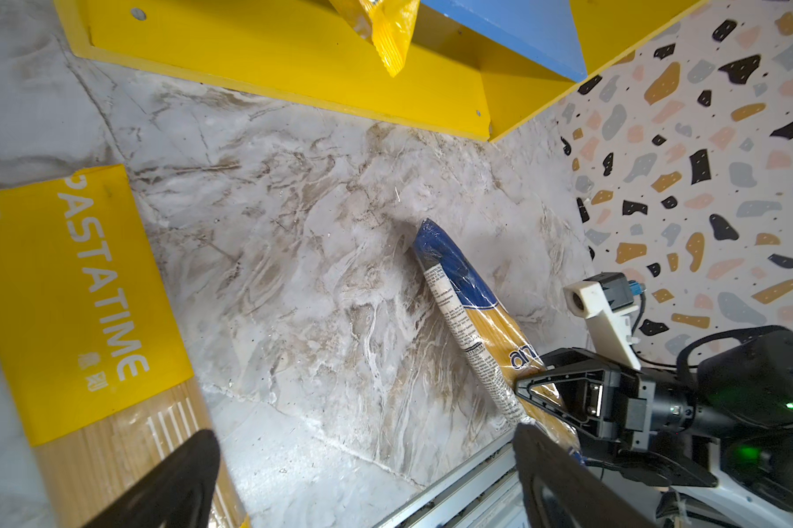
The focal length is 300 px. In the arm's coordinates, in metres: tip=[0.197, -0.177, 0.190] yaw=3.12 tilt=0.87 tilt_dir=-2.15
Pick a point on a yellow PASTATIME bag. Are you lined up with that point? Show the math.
Yellow PASTATIME bag: at (55, 248)
Spot straight below the gripper: (246, 394)
Error right in the picture: about -0.122 m
Error up in the picture: about 0.088 m
Picture right, in the arm's axes = (cos(yaw), sin(yaw)) = (cos(3.12), sin(3.12)) = (-1.000, 0.022)
Picture up, in the arm's axes = (-sin(yaw), cos(yaw)) = (-0.022, -1.000)
Move = error right * picture right + error up * picture up = -0.122 * (-1.000, 0.022) + 0.088 * (-0.022, -1.000) = (0.120, -0.091) m
New position = tip + move = (0.197, -0.177) + (0.120, -0.091) = (0.317, -0.268) m
Distance to move = sqrt(0.120^2 + (-0.091)^2) = 0.151 m
Lined up (within 0.02 m)? 0.151 >= 0.02, so no
